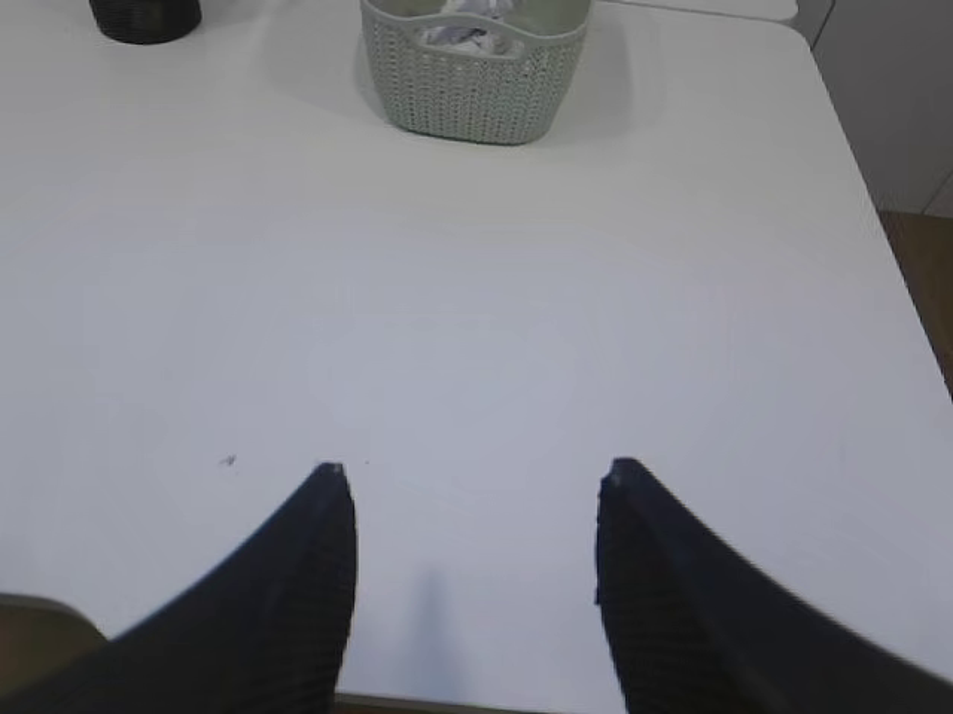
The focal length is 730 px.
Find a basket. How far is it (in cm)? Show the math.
Position in the image: (444, 92)
Edge pixels: (371, 72), (574, 72)
Apparent size = 574 - 371 = 203 px
Actual size ≈ 13.6 cm
Distance from the camera = focal length × actual size / apparent size = 730 × 13.6 / 203 = 48.9 cm
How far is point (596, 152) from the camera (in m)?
0.532
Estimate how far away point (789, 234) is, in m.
0.494
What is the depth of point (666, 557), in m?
0.086
